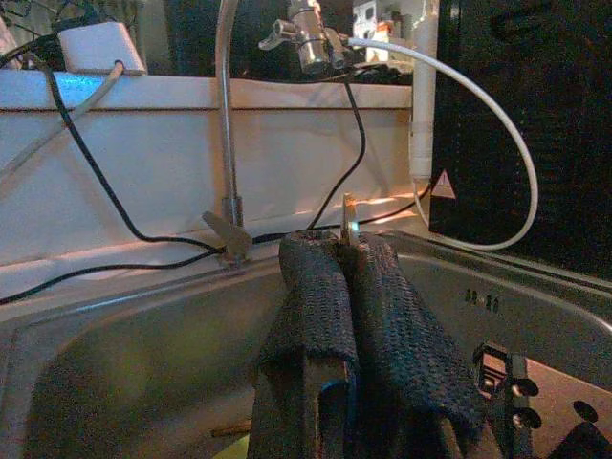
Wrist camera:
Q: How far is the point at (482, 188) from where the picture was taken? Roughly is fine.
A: It's about 54 cm away.
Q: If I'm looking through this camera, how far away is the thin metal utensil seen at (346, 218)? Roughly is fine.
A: 10 cm.
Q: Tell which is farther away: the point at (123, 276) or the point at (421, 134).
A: I think the point at (421, 134).
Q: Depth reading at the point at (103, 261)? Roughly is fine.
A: It's about 48 cm away.
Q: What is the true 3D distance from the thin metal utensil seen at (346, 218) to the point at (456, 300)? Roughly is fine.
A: 46 cm
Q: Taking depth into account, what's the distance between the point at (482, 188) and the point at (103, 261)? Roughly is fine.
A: approx 51 cm
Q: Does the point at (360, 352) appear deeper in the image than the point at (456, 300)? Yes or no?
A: No
